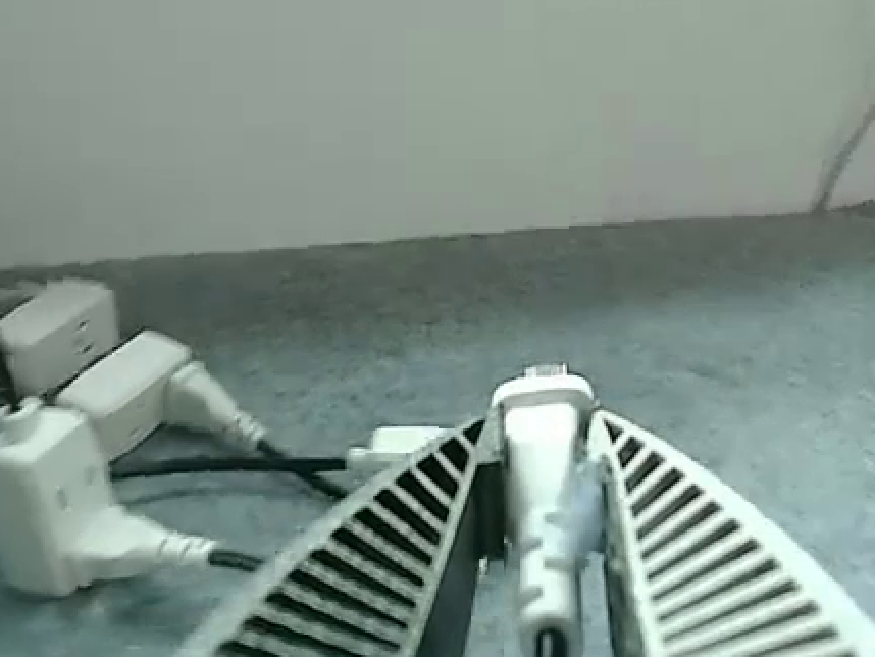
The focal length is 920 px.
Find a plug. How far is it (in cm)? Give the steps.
Location: (60, 331)
Edges: (9, 367), (112, 293)
Size in the image = sqrt((112 - 9)**2 + (367 - 293)**2) = 127 px
Physical size ~ 4.9 cm
Depth = focal length * physical size / size in the image = 920 * 4.9 / 127 = 35.5 cm
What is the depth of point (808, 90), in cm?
67.8
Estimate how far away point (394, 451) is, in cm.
31.4
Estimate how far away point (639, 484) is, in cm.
11.3
